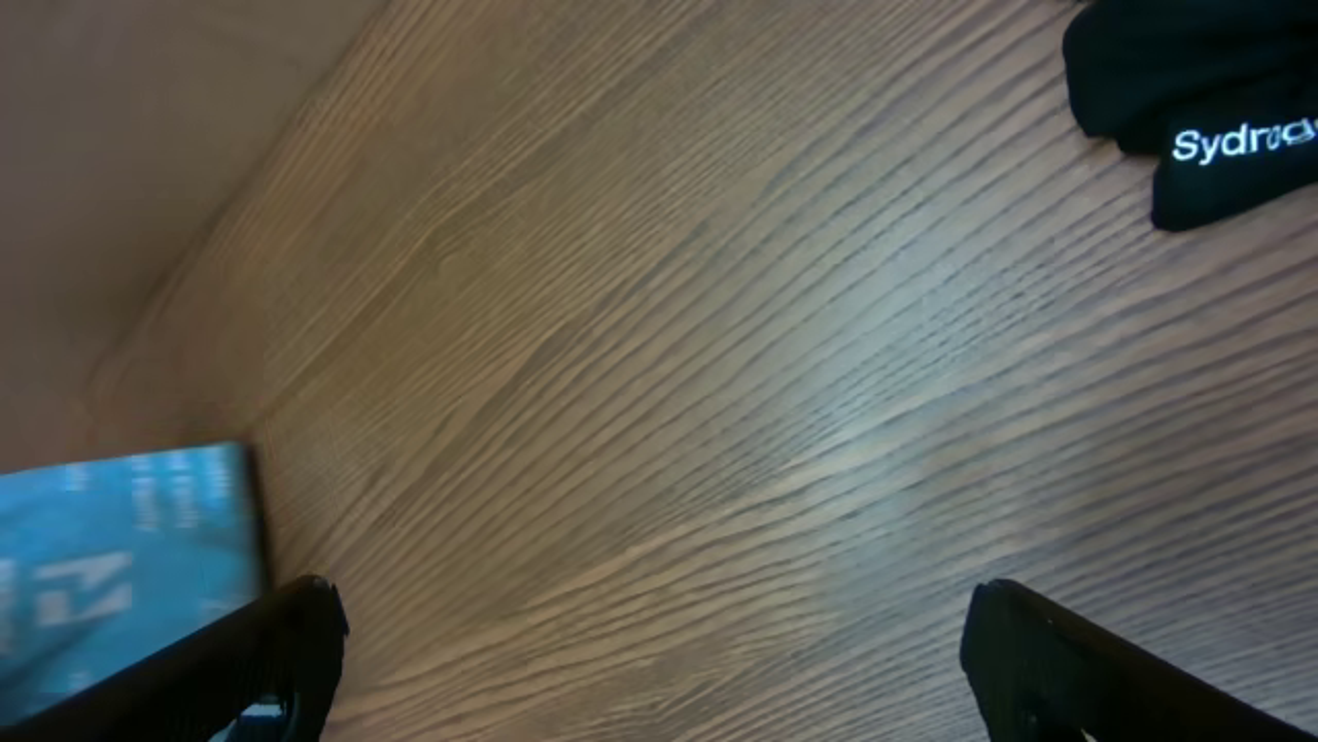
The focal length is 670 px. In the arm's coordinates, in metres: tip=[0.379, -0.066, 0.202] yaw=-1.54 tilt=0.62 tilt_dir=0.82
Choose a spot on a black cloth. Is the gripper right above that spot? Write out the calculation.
Black cloth: pixel (1191, 71)
Where the gripper would land: (882, 448)
Error right in the picture ≈ 0.096 m
Error up in the picture ≈ 0.128 m
Picture right, in the arm's axes = (cos(yaw), sin(yaw)) = (cos(-1.54), sin(-1.54)) = (0.031, -1.000)
Picture up, in the arm's axes = (-sin(yaw), cos(yaw)) = (1.000, 0.031)
Move = error right · picture right + error up · picture up = 0.096 · (0.031, -1.000) + 0.128 · (1.000, 0.031) = (0.131, -0.092) m
Goal = tip + move = (0.379, -0.066) + (0.131, -0.092) = (0.510, -0.158) m
Length of the move = √(0.131² + (-0.092)²) = 0.160 m
Lined up (within 0.02 m)? 0.160 ≥ 0.02, so no
